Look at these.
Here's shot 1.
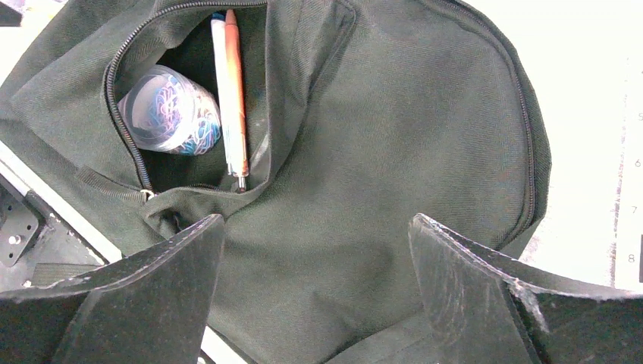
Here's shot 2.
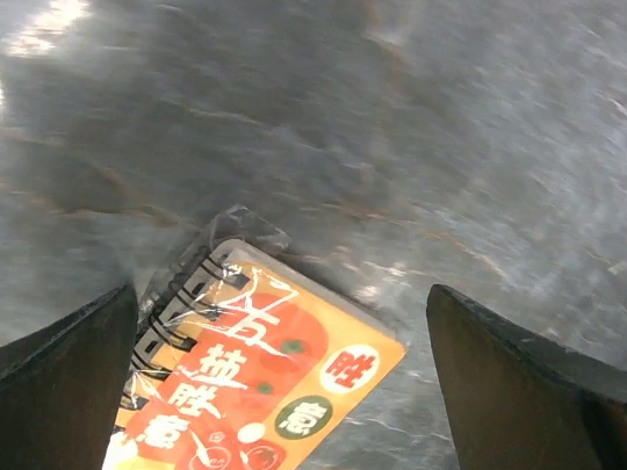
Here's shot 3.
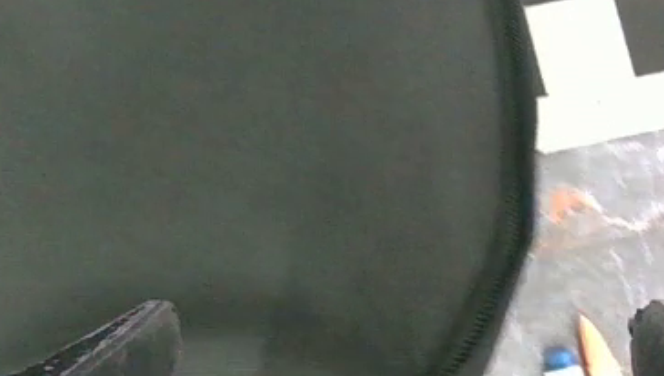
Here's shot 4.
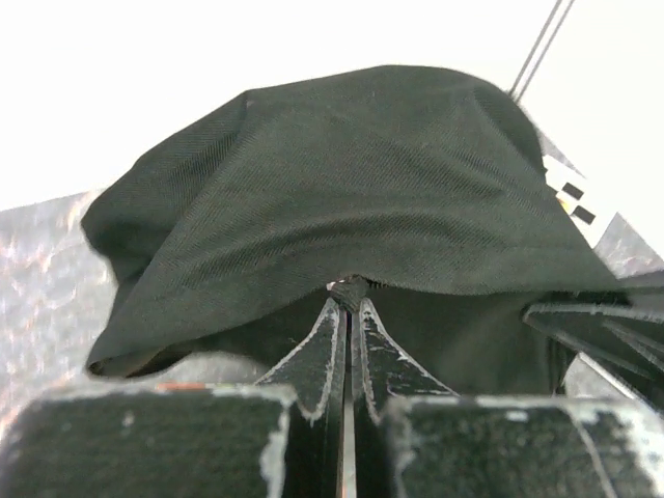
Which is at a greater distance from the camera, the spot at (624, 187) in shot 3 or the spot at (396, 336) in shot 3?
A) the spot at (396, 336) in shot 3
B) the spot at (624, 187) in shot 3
B)
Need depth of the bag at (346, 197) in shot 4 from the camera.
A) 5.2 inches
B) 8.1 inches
A)
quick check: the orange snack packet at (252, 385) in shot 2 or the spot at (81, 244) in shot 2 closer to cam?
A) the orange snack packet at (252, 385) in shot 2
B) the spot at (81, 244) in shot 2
B)
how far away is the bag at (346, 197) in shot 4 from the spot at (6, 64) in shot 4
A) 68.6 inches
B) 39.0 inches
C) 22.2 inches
C)
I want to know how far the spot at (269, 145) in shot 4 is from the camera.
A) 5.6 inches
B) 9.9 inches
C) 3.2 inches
A)
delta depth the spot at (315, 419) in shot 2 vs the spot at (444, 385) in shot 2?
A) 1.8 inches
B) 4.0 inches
A)
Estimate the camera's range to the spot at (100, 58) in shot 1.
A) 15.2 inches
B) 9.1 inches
B)
